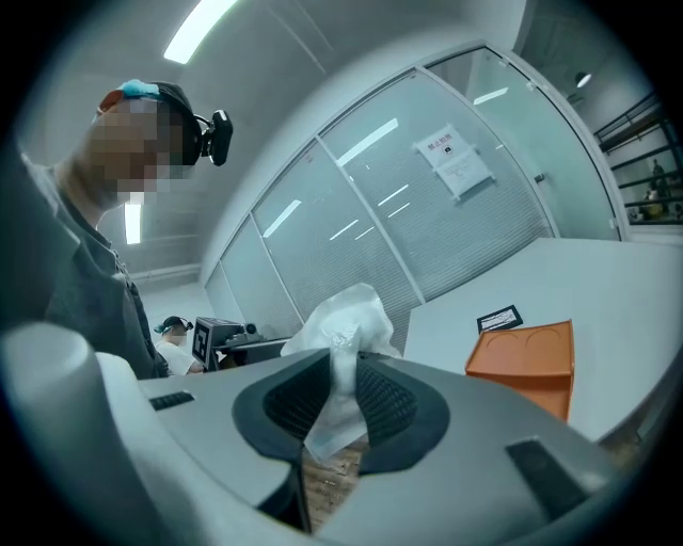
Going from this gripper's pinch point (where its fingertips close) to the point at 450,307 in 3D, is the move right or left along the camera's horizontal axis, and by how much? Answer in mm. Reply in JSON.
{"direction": "right", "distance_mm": 584}

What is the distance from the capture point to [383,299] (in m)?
1.176

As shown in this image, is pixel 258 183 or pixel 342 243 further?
pixel 258 183

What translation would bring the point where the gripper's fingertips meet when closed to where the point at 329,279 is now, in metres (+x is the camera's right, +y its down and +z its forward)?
(-0.092, 0.025, 1.251)

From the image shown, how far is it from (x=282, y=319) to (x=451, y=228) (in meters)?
1.787

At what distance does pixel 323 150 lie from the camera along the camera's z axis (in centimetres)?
120.1

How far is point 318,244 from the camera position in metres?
1.349

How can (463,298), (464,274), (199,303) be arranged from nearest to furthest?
(463,298), (464,274), (199,303)

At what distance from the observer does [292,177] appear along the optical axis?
4.500 feet

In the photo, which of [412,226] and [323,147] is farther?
[323,147]

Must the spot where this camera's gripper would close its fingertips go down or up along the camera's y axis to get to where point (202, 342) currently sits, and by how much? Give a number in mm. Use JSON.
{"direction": "down", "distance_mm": 52}

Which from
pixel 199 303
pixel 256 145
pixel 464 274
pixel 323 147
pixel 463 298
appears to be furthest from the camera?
pixel 199 303

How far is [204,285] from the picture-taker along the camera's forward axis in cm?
262.9

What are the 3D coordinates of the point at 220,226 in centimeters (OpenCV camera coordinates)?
(-179.0, -65.8, 202.9)

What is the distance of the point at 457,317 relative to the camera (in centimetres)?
62.8

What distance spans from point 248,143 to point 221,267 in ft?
5.933

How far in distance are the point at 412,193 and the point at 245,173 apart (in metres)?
1.914

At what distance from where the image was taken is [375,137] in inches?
39.79

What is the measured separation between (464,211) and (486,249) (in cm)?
27.9

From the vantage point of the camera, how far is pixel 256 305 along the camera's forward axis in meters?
1.878

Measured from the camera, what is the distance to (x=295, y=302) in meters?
1.567

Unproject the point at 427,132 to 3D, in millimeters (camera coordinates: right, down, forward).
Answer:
(608, -973, 846)

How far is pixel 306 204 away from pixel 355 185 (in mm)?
467

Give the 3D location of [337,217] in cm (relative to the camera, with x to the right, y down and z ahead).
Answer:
(-2.5, -42.6, 123.8)

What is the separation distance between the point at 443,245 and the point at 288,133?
1.773 metres

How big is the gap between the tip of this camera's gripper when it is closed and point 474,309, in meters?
0.775

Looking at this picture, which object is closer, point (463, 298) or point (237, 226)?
point (463, 298)
